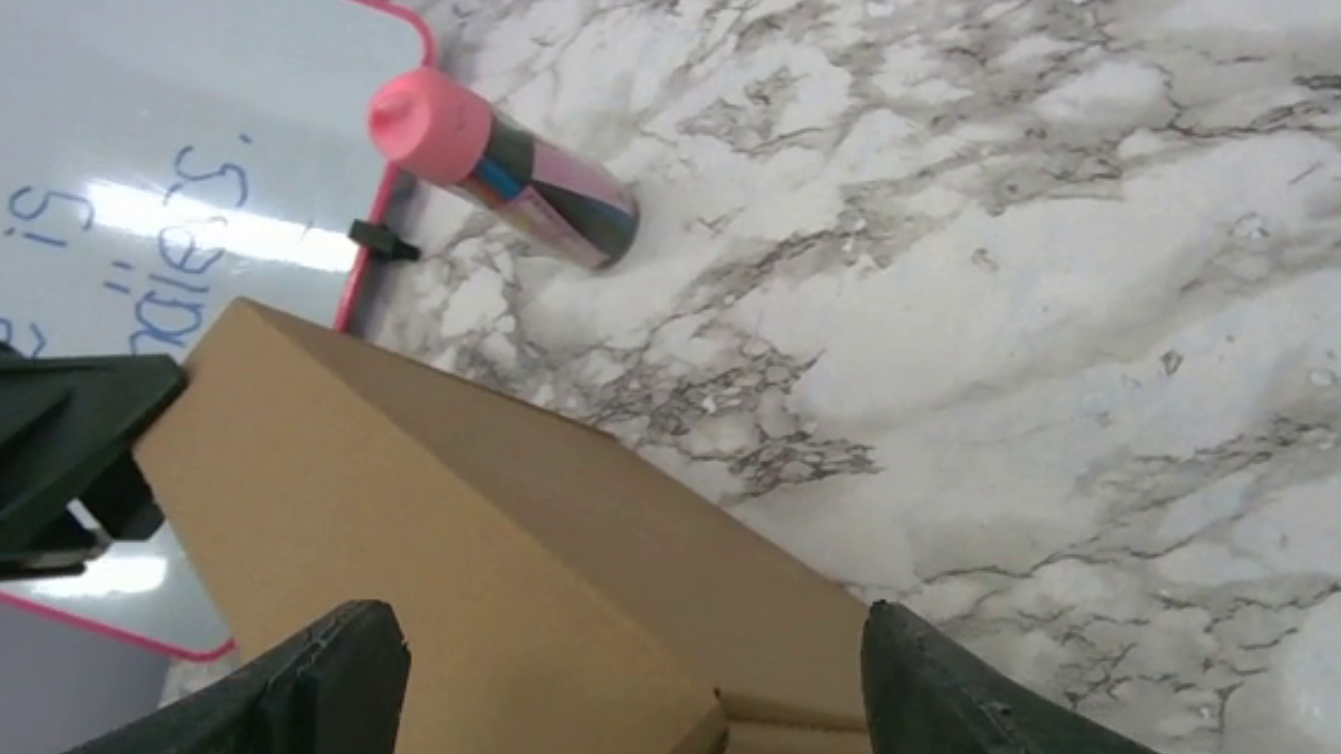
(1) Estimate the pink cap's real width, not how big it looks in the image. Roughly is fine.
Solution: 47 millimetres.
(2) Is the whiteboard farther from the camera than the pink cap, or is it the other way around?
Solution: The whiteboard.
